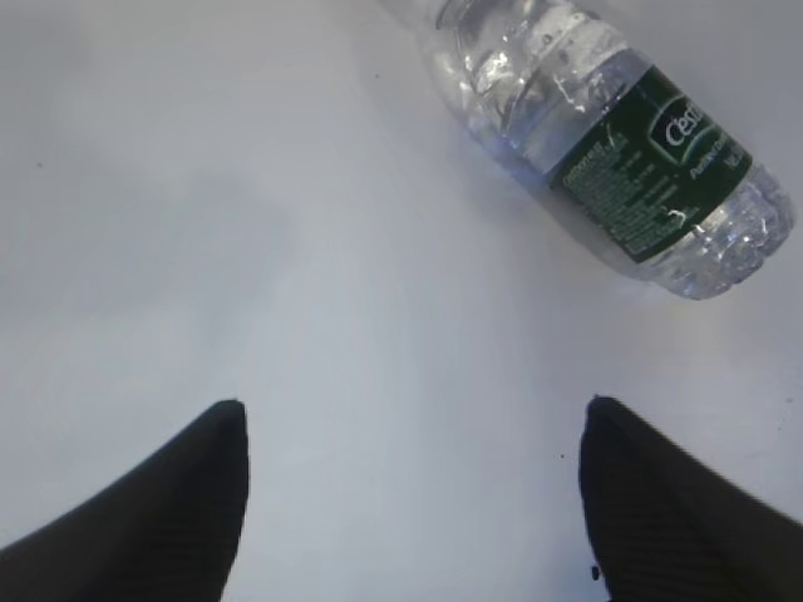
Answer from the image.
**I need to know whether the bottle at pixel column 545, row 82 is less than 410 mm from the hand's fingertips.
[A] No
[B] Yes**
B

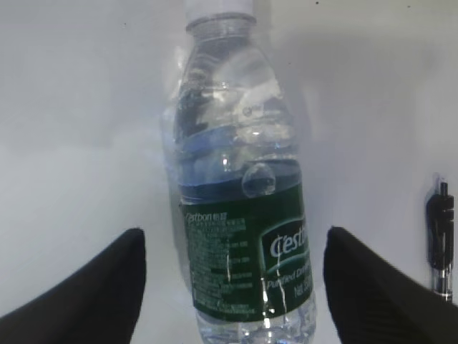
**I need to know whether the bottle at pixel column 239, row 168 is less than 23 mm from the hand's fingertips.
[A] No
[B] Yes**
A

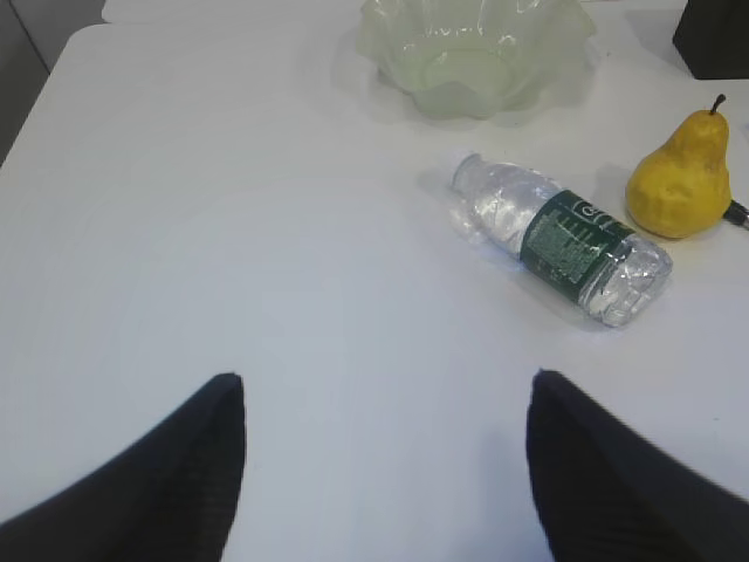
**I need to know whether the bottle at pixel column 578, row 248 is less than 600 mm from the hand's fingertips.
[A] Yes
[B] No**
A

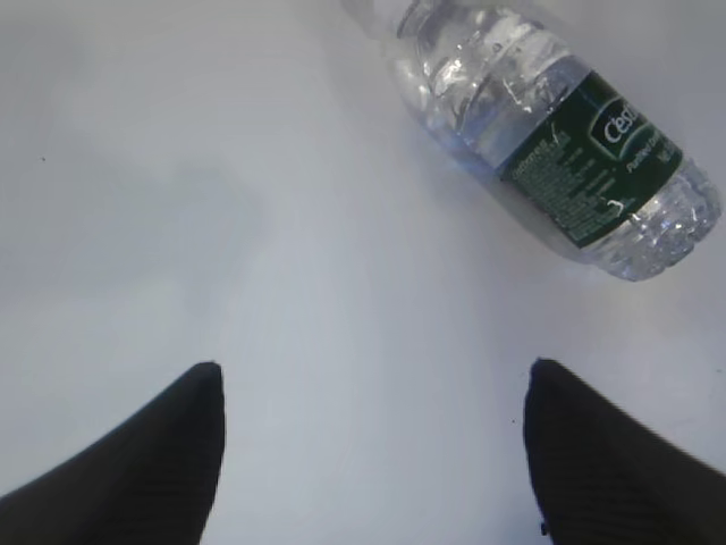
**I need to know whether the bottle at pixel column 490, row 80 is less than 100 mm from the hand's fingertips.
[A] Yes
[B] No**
B

